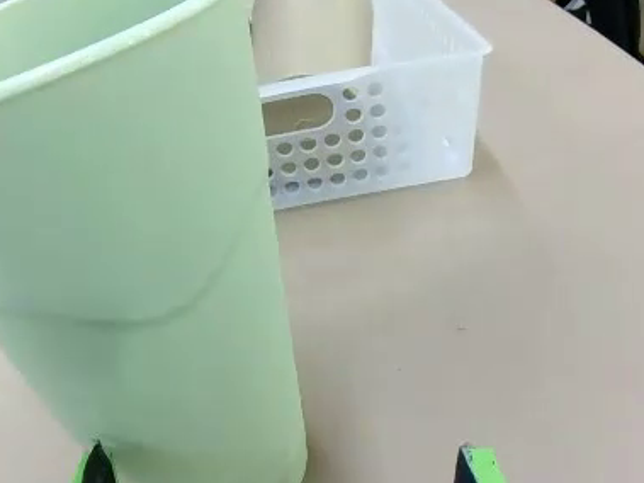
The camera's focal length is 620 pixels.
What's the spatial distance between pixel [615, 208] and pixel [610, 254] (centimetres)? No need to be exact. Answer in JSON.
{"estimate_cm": 4}
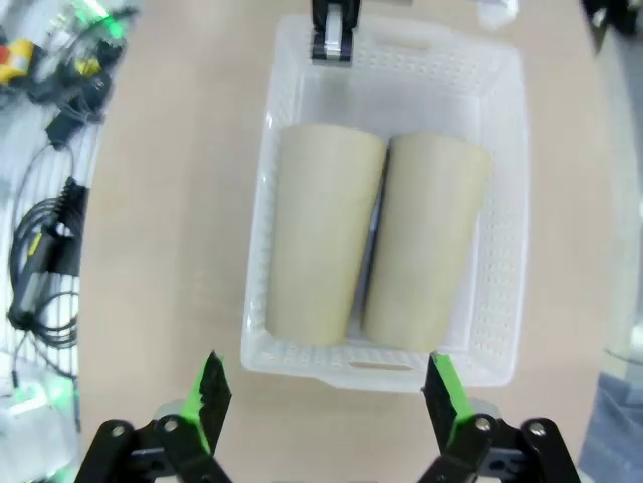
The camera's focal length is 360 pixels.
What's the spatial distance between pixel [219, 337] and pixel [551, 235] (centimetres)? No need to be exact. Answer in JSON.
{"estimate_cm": 35}
